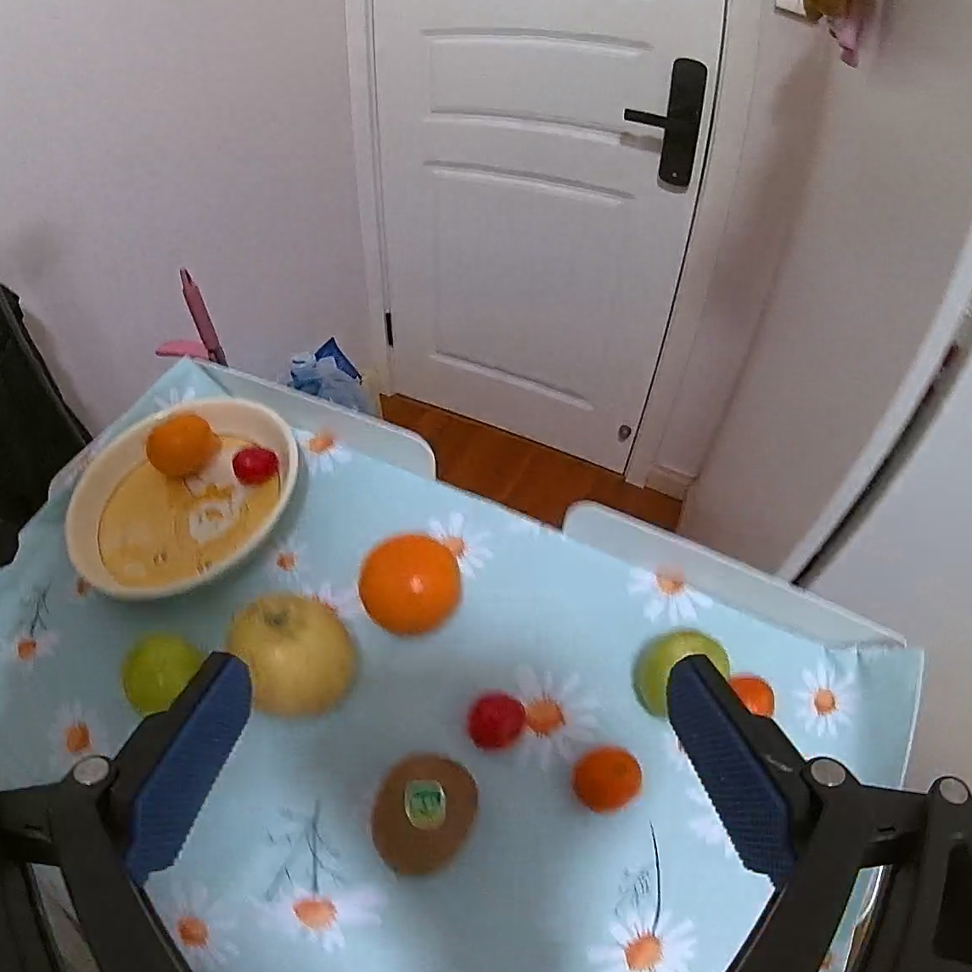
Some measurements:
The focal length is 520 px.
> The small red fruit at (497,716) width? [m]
0.030 m
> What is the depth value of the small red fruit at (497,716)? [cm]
25.6 cm
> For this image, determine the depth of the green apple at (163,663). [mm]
247 mm
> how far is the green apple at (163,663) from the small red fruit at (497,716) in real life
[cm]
18.4 cm
